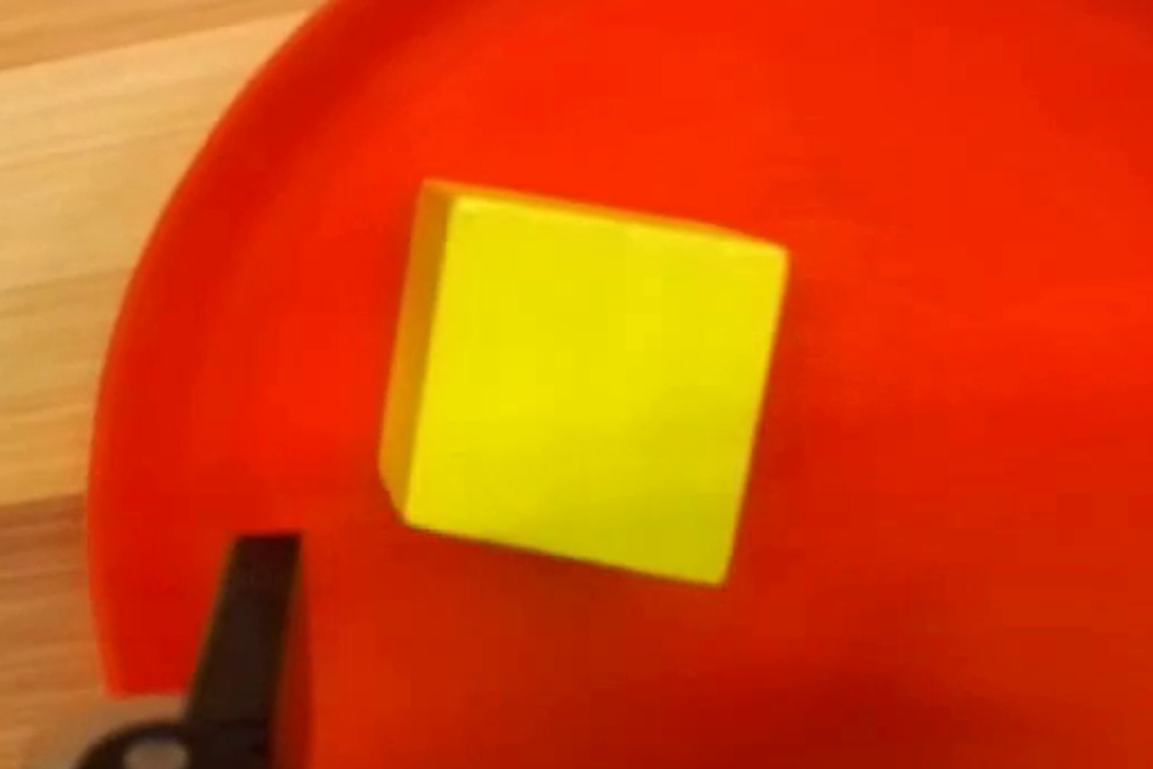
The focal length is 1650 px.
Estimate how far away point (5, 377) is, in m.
0.24
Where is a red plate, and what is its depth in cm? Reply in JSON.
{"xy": [1064, 267], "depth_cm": 21.4}
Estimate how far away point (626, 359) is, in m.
0.19
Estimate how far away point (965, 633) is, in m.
0.23
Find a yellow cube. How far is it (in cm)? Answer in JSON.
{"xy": [597, 382], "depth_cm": 18.8}
